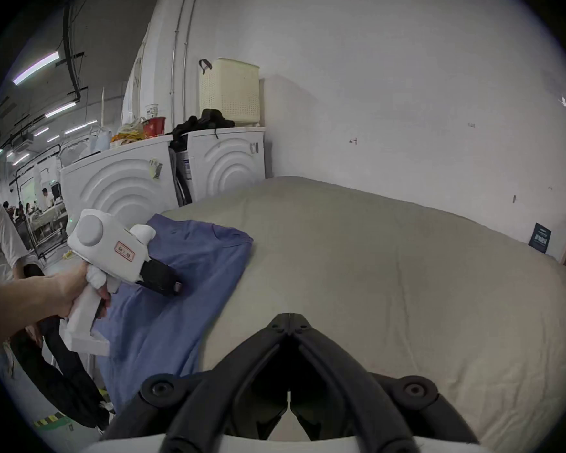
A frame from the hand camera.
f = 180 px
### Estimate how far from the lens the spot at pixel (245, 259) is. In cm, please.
38.2 centimeters from the camera.

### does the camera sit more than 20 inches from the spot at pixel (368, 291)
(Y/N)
N

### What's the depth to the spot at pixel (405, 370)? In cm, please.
I'd say 15.0 centimeters.

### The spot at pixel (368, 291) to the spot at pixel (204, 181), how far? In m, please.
Around 0.940 meters, point to point.

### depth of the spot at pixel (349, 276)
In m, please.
It's 0.323 meters away.

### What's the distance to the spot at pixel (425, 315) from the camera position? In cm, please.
It's roughly 21.7 centimeters from the lens.

